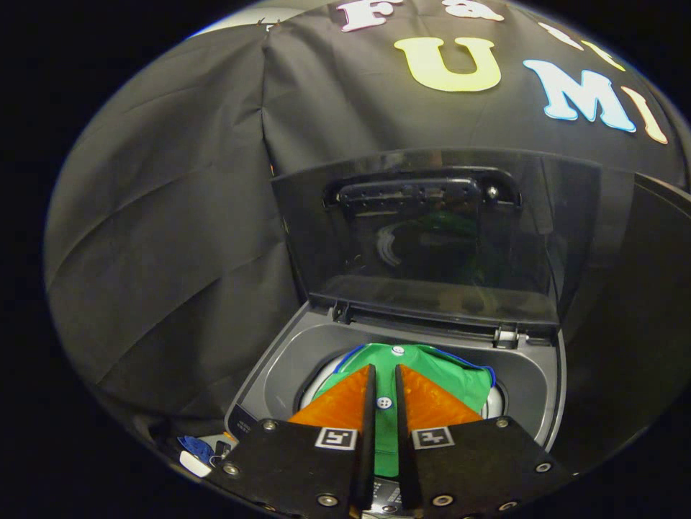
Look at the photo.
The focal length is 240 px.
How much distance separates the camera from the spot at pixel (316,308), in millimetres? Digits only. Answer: 366
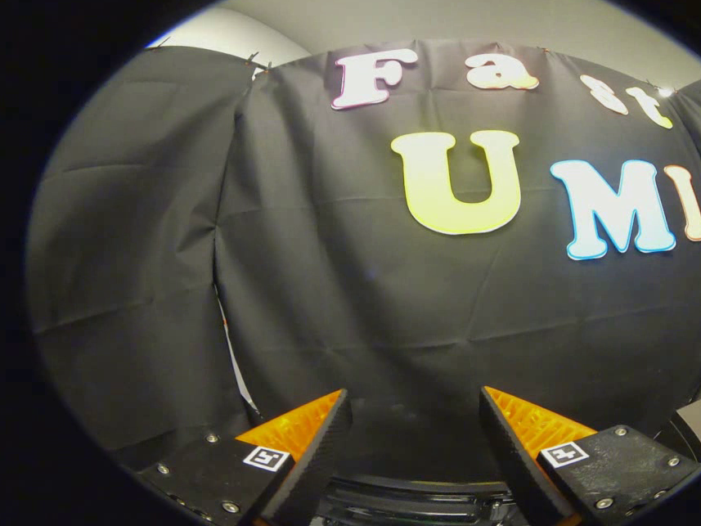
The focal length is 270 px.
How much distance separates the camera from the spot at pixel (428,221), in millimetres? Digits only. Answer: 585
